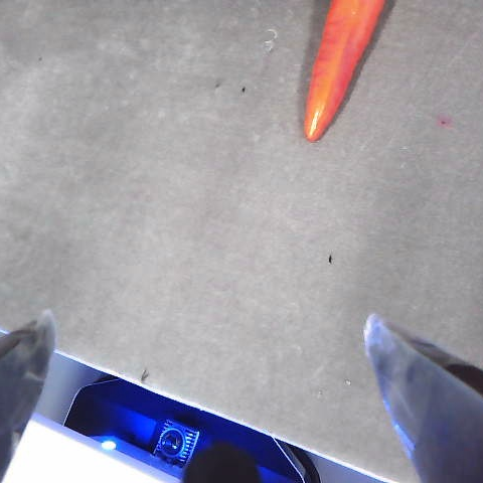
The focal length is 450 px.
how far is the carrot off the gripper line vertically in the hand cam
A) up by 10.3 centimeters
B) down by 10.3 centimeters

A) up by 10.3 centimeters

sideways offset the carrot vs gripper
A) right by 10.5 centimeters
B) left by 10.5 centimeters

A) right by 10.5 centimeters

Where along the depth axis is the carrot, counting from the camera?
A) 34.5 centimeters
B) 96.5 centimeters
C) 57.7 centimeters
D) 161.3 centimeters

A) 34.5 centimeters

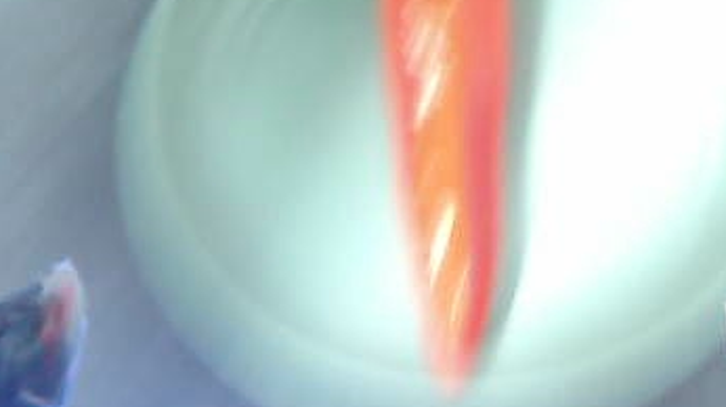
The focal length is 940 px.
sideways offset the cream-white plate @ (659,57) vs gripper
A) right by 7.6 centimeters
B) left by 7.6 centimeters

A) right by 7.6 centimeters

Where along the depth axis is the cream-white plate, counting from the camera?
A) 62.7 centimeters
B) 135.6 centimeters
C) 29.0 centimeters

C) 29.0 centimeters

